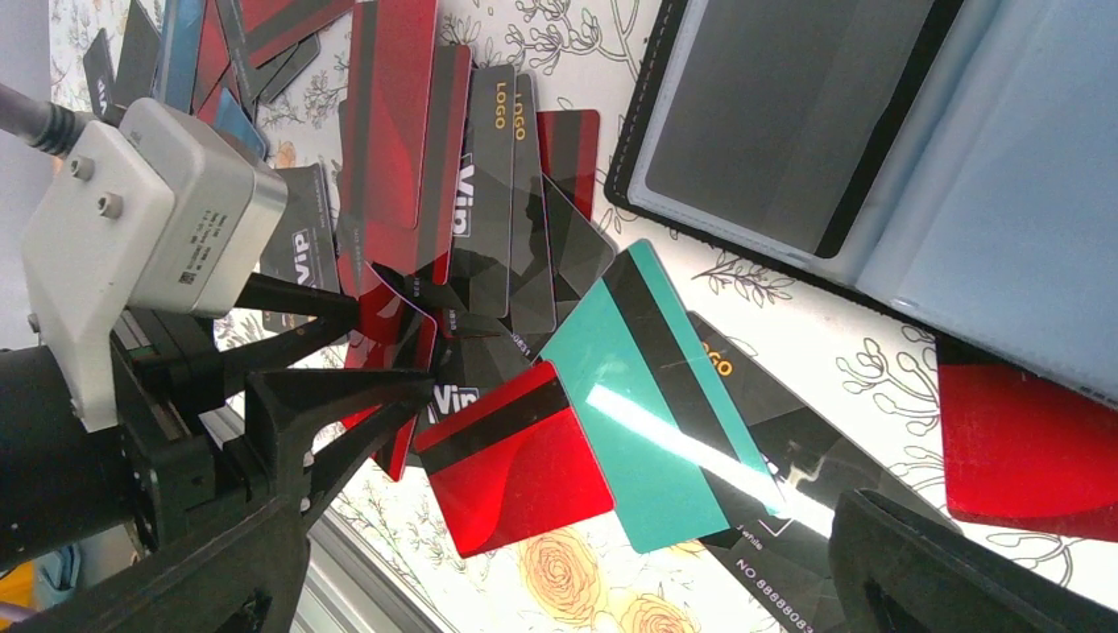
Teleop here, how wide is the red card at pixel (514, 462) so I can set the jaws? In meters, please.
I'd say 0.054 meters.
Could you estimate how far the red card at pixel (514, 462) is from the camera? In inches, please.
Approximately 8.2 inches.
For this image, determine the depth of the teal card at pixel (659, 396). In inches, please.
Maybe 6.7 inches.
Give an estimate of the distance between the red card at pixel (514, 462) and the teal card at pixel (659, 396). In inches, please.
My estimate is 2.6 inches.
